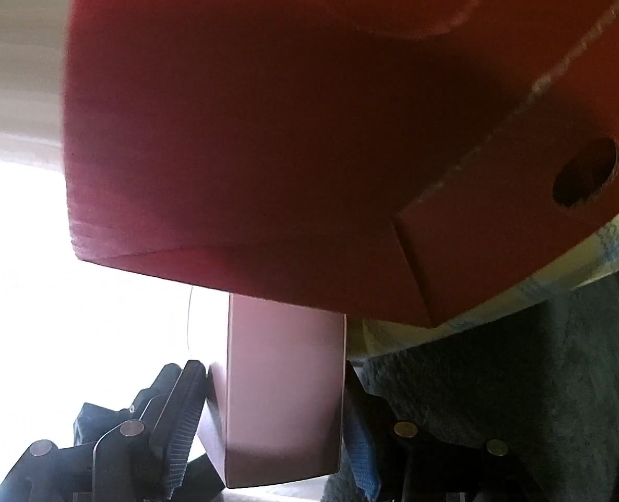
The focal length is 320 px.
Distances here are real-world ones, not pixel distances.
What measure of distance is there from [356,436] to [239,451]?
0.123 ft

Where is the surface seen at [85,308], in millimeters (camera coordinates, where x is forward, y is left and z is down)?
(523, 443, 108)

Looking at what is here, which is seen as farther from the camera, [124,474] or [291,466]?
[291,466]

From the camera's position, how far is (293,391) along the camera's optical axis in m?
0.096

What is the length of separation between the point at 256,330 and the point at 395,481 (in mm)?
61

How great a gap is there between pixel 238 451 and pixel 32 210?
2.218 feet

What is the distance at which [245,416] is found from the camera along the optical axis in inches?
3.51

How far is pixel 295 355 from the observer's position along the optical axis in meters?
0.098

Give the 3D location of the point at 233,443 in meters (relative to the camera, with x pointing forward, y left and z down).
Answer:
(0.086, 0.022, 0.060)

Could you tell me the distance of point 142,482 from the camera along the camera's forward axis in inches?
2.14

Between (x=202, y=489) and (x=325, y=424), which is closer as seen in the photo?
(x=325, y=424)

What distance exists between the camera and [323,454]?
96 millimetres

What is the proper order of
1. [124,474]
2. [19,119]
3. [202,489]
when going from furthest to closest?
[19,119]
[202,489]
[124,474]

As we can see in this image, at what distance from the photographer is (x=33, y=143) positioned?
0.464 m

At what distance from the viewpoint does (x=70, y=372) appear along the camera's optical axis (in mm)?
490

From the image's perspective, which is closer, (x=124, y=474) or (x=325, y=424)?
(x=124, y=474)

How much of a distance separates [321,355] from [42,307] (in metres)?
0.657

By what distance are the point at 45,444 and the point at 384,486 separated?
0.303ft

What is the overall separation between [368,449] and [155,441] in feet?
0.194

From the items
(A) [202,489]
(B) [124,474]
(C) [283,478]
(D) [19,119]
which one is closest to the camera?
(B) [124,474]

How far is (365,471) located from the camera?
76 mm

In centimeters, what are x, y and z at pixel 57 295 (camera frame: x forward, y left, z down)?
(49.6, 49.7, 7.8)

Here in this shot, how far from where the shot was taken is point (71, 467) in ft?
0.166
